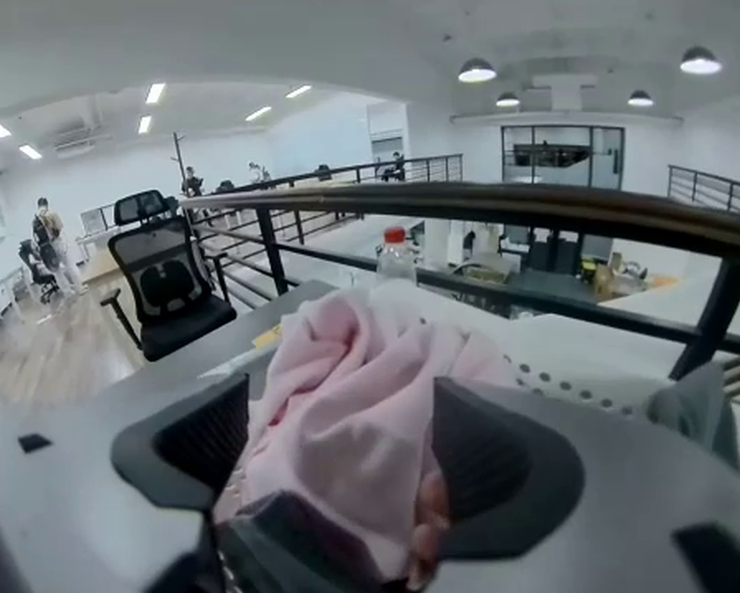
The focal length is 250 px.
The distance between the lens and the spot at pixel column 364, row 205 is 24.0in.
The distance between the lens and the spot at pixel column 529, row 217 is 16.2in.
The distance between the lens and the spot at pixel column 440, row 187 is 19.2in.
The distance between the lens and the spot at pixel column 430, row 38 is 103.4in.
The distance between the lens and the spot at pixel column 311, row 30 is 70.8in.
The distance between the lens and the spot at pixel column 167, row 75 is 48.6in.
